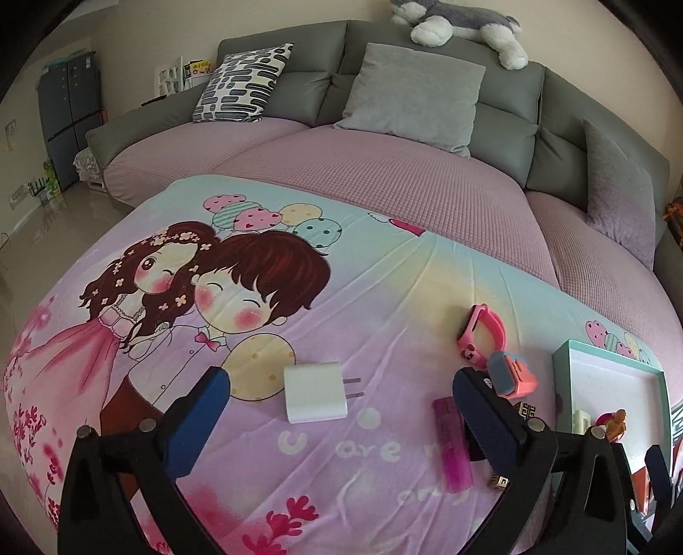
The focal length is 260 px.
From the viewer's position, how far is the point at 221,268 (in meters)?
0.264

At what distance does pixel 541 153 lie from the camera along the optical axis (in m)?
0.599

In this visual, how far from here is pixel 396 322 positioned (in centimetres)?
23.9

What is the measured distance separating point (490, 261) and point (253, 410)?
13.17 inches

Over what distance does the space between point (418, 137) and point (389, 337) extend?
63.8 centimetres

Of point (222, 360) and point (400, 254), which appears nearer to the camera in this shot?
point (222, 360)

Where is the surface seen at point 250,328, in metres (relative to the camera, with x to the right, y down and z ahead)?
(-0.081, 0.031, 0.227)

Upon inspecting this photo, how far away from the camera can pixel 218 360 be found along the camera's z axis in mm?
205

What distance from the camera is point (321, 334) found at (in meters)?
0.226

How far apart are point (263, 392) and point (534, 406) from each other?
24.9cm

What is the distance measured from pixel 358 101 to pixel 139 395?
834 millimetres

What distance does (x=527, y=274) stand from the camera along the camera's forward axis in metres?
0.310

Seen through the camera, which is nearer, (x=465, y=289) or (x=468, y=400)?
(x=468, y=400)

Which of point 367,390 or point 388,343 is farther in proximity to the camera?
point 388,343

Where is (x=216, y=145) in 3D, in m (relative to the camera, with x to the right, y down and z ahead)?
(-0.359, -0.432, 0.611)

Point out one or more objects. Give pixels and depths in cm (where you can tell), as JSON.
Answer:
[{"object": "white charger", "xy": [314, 398], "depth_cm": 16.9}, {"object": "pink-and-blue case", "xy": [512, 376], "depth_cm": 15.8}, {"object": "purple lighter", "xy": [453, 444], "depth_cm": 16.2}, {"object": "pink watch band", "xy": [480, 335]}, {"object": "cartoon-printed tablecloth", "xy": [384, 299], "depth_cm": 25.7}]

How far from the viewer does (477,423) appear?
0.082 meters

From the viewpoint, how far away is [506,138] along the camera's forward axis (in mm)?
615
